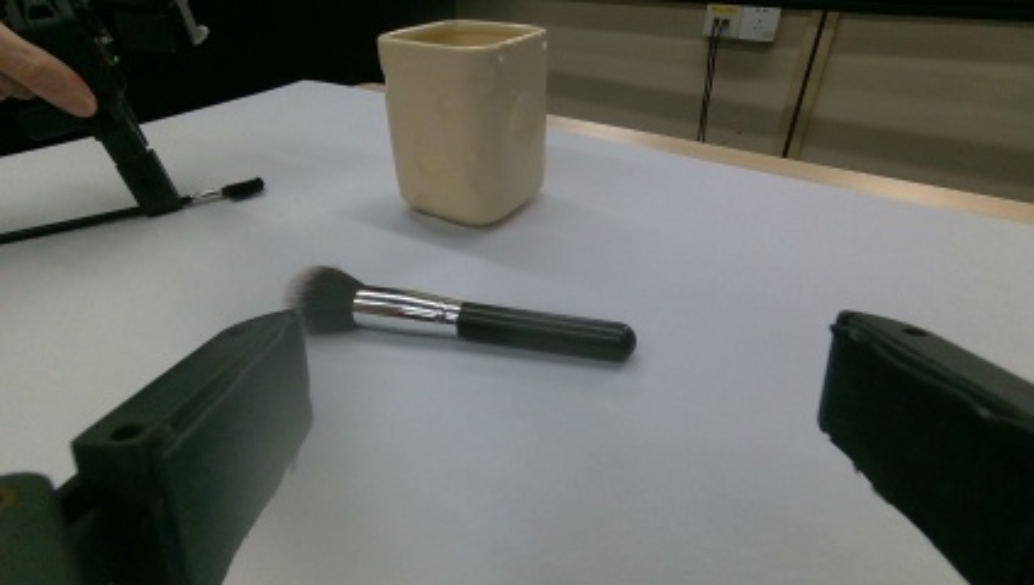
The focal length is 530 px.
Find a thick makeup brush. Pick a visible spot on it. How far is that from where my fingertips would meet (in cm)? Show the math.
Where the fingertips would meet: at (557, 332), depth ≈ 11.2 cm
Thick makeup brush: at (340, 305), depth ≈ 25.3 cm
Ahead = object depth − fingertip depth = 25.3 − 11.2 = 14.1 cm
Right of the fingertips ≈ -9.3 cm
Down from the fingertips ≈ -0.2 cm
Total distance = √(ahead² + right² + down²) = √(14.1² + (-9.3)² + (-0.2)²) = 16.9 cm
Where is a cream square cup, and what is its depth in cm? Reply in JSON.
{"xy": [464, 67], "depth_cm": 28.0}
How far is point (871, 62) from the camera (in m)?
1.212
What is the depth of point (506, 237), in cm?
33.2
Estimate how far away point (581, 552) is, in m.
0.169
